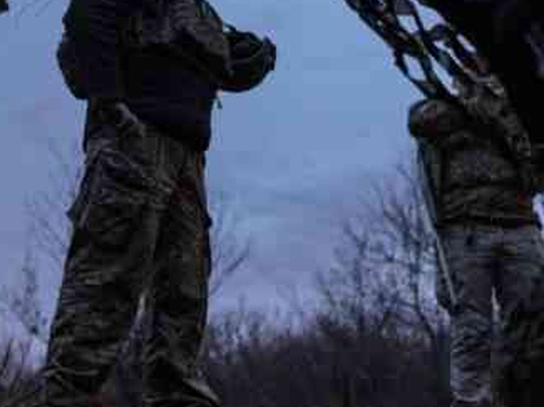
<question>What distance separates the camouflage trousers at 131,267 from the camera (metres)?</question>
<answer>4.15 m.</answer>
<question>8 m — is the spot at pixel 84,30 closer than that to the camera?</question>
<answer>Yes.</answer>
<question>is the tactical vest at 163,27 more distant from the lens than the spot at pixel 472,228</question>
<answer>No.</answer>
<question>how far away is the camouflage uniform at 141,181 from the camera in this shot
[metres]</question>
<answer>4.21 m.</answer>
